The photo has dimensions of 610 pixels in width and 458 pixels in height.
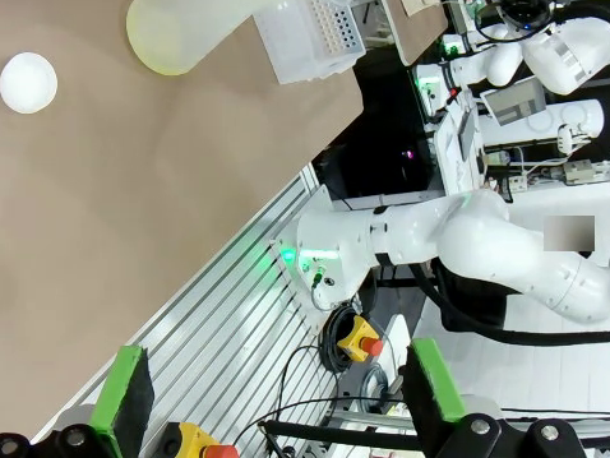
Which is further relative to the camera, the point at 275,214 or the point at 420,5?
the point at 420,5

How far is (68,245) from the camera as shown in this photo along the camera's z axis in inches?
14.30

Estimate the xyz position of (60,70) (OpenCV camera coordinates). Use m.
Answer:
(-0.221, -0.145, 0.364)

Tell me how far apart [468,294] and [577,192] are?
8.392 ft

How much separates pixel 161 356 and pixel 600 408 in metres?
2.800

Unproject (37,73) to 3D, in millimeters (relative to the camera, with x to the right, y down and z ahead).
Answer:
(-228, -134, 336)

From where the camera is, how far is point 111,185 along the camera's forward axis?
40.9cm

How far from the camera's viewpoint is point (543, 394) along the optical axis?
259.9 cm

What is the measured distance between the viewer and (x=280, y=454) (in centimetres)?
75.4

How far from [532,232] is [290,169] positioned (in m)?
0.414

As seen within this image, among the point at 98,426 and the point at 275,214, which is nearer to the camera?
the point at 98,426

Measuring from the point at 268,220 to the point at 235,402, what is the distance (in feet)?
1.091

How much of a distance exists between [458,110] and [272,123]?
178.4 cm

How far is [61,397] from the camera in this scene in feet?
1.108

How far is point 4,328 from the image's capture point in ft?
0.995

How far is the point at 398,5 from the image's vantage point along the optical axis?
1697mm

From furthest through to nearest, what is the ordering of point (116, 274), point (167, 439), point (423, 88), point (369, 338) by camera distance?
point (423, 88)
point (369, 338)
point (167, 439)
point (116, 274)

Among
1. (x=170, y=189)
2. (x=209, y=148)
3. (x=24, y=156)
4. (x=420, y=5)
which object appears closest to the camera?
(x=24, y=156)

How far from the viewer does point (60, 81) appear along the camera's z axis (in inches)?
14.34

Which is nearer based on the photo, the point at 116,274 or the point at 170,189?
the point at 116,274

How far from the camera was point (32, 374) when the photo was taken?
318mm

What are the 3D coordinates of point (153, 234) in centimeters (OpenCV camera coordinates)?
(-15.2, 0.5, 44.9)

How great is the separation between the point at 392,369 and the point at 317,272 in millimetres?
422
